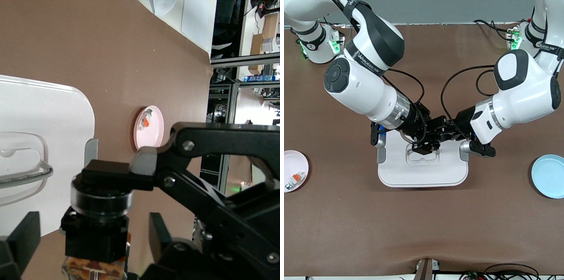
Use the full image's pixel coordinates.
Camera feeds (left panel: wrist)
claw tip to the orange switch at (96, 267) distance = 2.6 centimeters
